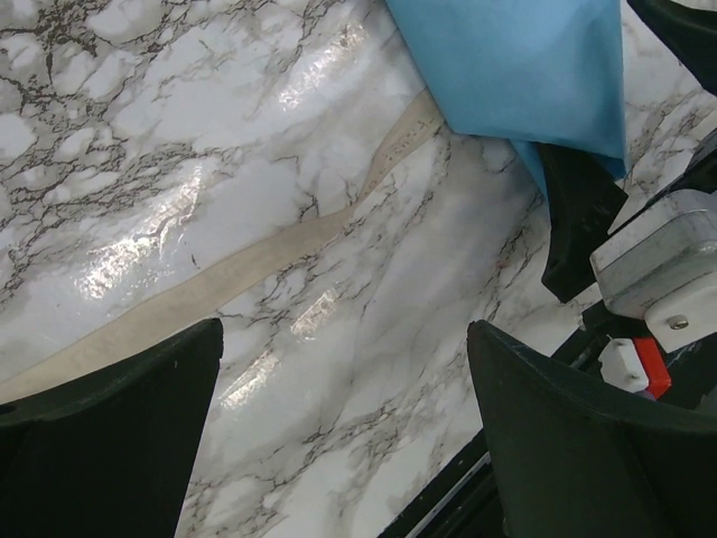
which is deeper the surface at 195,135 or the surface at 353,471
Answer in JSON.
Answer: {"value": "surface at 353,471"}
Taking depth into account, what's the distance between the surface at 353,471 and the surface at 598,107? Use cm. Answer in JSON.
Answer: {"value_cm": 29.1}
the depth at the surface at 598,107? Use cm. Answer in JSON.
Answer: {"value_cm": 25.0}
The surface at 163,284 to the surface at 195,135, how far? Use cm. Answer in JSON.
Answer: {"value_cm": 9.2}
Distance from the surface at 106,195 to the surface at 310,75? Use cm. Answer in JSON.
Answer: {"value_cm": 14.1}
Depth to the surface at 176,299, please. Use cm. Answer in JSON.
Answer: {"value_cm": 27.0}
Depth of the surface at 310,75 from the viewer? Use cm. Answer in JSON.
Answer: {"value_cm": 27.1}
